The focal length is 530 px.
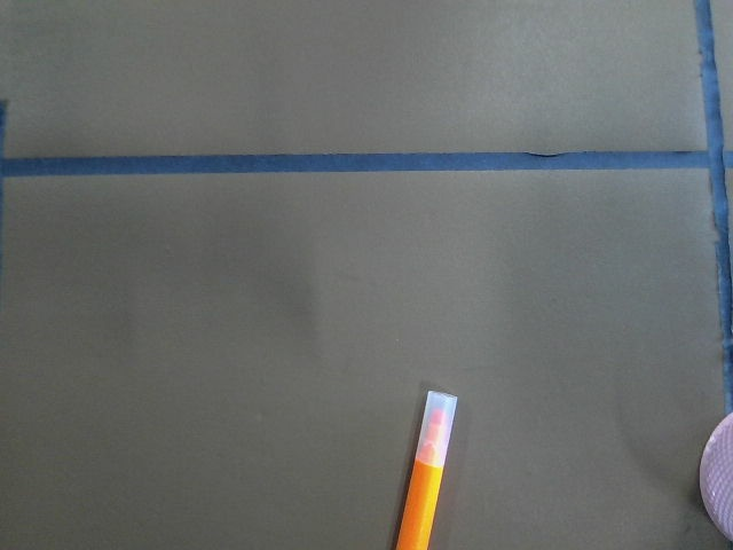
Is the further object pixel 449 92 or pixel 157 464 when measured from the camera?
pixel 449 92

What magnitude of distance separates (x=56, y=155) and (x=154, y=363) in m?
0.125

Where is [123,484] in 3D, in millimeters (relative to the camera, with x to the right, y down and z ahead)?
(-128, 108, 278)

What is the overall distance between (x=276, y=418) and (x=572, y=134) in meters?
0.228

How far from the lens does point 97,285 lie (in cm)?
28.5

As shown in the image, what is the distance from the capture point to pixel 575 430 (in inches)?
11.49

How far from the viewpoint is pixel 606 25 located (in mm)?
308

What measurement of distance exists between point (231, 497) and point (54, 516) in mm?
92

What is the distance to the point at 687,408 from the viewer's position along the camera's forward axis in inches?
11.63

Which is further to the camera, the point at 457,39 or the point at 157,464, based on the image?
the point at 457,39

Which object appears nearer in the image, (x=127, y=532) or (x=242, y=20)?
(x=127, y=532)

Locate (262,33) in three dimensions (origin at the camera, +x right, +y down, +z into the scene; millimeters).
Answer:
(-58, -137, 299)

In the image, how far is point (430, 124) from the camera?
0.982ft

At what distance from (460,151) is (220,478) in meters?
0.220

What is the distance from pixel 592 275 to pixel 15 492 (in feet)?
1.082

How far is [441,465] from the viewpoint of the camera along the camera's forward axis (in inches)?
11.04

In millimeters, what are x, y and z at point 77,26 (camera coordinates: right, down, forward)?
(-161, -139, 294)

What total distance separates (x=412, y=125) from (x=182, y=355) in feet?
0.585

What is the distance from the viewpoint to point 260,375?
286 millimetres

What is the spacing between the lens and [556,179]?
30.1 cm

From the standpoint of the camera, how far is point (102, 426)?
0.280 m
